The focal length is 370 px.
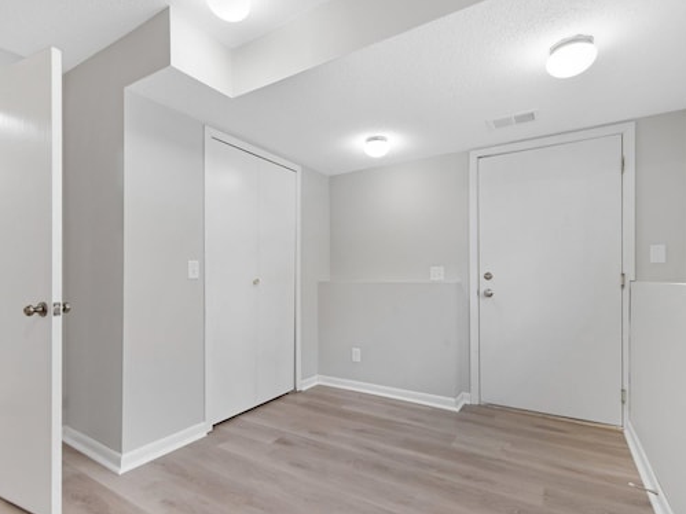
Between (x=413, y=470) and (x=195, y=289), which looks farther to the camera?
(x=195, y=289)

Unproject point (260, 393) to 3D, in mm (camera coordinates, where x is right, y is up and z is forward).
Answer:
(-661, -1109, 2958)

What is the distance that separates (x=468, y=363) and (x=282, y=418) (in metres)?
1.56

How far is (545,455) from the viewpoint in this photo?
2.11m

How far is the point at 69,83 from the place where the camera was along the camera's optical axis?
2434mm

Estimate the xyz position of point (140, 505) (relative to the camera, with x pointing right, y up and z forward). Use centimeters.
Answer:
(-92, -114, 168)

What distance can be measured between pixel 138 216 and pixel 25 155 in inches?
21.4

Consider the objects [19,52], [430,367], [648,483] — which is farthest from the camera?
[430,367]

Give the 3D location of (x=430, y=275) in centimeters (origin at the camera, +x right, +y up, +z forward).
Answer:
(78, -17, 323)

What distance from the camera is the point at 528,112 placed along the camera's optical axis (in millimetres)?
2379

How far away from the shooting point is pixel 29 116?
5.42 ft

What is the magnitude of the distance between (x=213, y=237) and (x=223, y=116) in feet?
2.61

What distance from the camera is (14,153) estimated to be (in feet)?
5.60

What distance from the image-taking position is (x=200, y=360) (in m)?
2.45

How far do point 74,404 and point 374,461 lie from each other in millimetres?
1884

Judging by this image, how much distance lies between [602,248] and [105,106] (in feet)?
10.8

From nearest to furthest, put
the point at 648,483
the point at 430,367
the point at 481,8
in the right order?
the point at 481,8, the point at 648,483, the point at 430,367

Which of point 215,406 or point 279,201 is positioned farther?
point 279,201

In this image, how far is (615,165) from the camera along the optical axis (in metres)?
2.51

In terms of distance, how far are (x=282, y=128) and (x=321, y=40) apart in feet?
2.94

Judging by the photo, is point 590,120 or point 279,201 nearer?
point 590,120

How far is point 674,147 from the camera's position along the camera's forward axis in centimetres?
236

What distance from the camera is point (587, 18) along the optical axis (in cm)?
152
